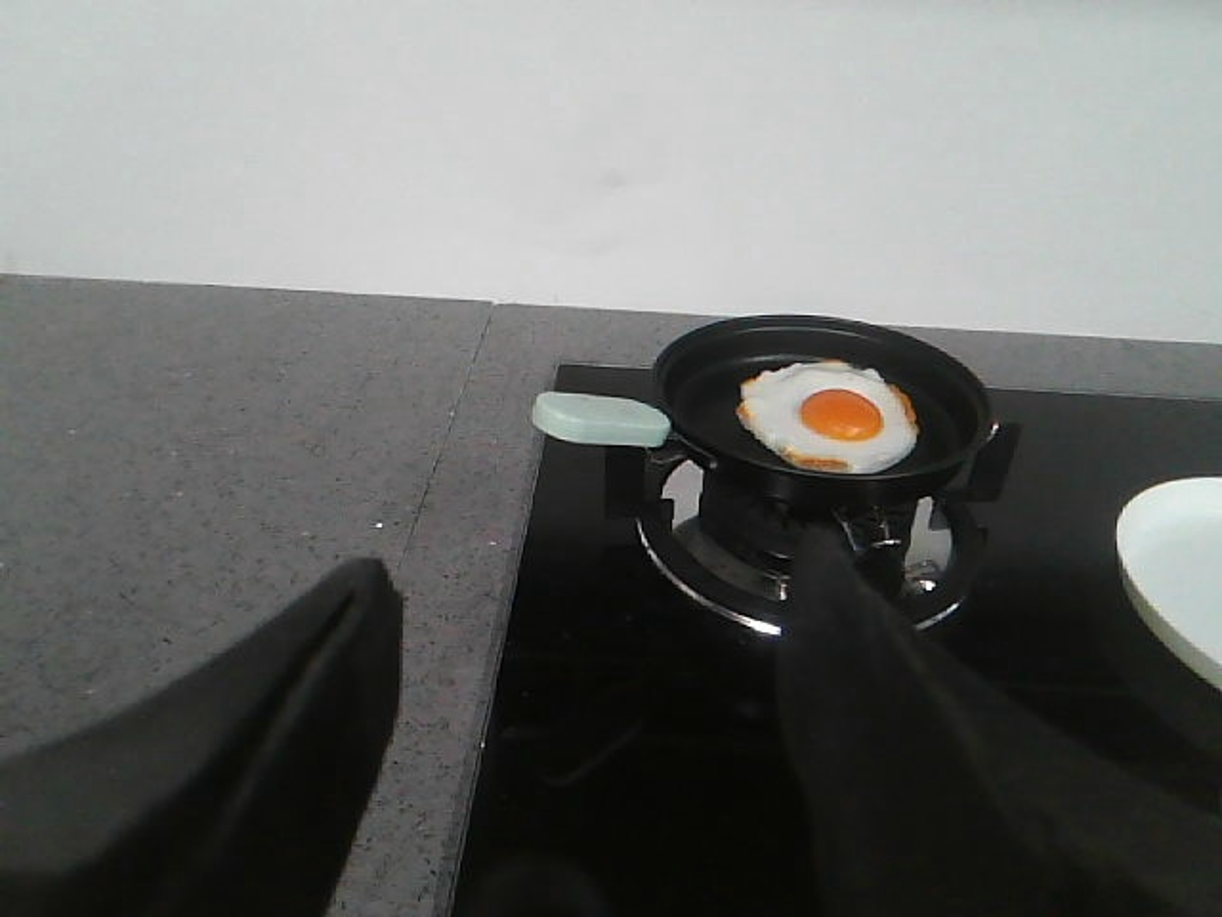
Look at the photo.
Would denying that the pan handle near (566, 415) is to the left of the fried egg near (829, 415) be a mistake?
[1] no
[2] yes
[2] yes
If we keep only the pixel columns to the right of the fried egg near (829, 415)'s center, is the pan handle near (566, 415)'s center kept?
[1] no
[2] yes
[1] no
